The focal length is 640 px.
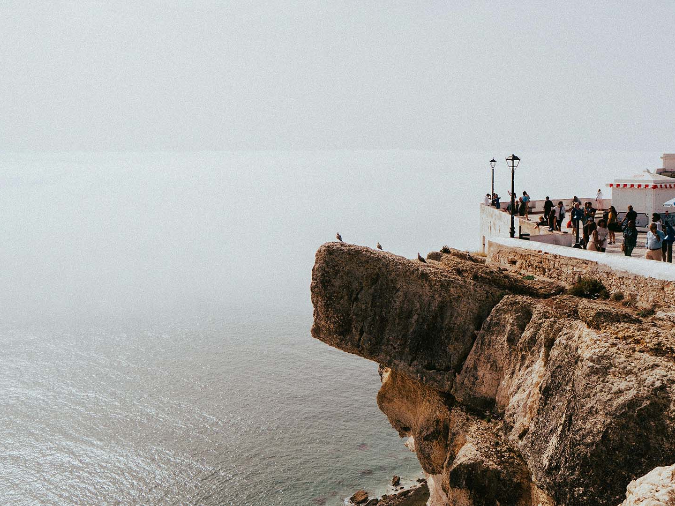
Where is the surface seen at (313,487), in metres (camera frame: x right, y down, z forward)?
(-0.89, 8.65, 23.51)

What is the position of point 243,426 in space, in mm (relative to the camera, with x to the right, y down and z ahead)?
(-4311, 7991, 29082)

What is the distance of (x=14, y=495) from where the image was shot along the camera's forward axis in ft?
77.2

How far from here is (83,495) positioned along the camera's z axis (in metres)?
23.4

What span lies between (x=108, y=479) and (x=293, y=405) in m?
9.69

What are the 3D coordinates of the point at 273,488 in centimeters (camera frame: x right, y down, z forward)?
(-240, 874, 2349)

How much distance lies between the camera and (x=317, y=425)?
28966 mm

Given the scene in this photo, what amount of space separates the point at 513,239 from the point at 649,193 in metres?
13.4

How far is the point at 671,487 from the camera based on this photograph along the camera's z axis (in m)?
6.57

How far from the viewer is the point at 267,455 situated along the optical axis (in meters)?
26.2

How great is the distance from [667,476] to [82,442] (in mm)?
26419

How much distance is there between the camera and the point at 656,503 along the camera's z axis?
253 inches

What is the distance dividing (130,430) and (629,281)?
23732 mm

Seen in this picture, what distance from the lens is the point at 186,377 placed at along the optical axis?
3602 cm

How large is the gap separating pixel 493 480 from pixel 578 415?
2.11 metres

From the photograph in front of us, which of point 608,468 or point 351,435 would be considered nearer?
point 608,468

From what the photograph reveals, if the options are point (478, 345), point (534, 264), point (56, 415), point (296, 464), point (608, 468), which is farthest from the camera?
point (56, 415)

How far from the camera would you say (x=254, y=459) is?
1019 inches

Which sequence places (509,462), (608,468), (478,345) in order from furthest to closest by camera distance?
1. (478,345)
2. (509,462)
3. (608,468)

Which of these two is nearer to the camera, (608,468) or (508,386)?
(608,468)

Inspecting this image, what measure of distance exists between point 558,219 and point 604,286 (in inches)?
546

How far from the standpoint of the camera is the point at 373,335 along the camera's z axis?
558 inches

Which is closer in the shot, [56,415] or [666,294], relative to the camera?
[666,294]
